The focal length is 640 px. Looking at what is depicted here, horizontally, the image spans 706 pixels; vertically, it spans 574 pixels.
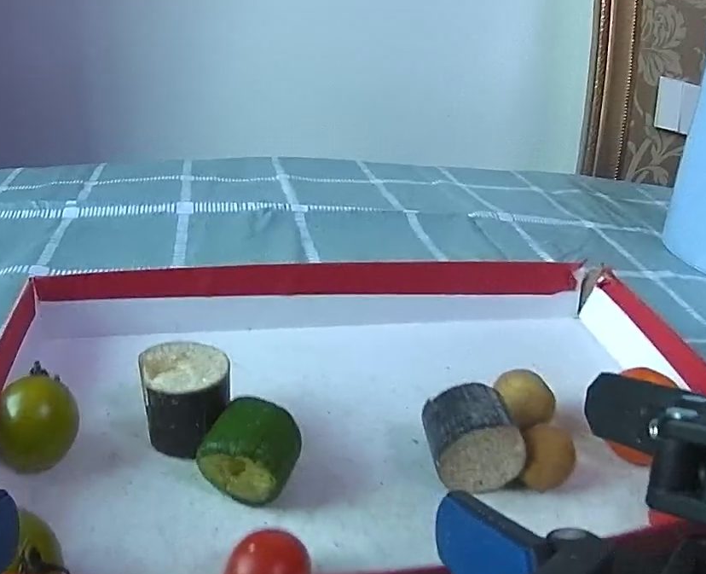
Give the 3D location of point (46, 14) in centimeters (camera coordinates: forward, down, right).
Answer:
(106.0, -55.2, -57.0)

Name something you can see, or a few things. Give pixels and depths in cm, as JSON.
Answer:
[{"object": "small red cherry tomato", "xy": [266, 557], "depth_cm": 16.8}]

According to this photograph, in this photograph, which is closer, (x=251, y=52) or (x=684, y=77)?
(x=684, y=77)

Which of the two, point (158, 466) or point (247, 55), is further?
point (247, 55)

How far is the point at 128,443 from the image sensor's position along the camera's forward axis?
23.5 centimetres

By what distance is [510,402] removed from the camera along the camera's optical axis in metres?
0.26

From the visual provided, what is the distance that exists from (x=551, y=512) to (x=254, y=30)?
104.3cm

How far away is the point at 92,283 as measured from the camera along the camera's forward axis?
0.30 meters

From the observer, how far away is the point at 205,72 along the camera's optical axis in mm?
1113

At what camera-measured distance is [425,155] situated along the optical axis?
1.16m

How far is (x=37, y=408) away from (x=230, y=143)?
102.1cm

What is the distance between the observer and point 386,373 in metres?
0.30

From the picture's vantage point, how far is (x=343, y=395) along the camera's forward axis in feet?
0.93

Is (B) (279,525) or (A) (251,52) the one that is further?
(A) (251,52)

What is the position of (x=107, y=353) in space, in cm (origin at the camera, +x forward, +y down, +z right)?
(29.1, 3.2, -11.9)

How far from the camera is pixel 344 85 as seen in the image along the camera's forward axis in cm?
111.8

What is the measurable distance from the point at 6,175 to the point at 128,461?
1.567 feet

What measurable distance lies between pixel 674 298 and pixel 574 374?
180mm
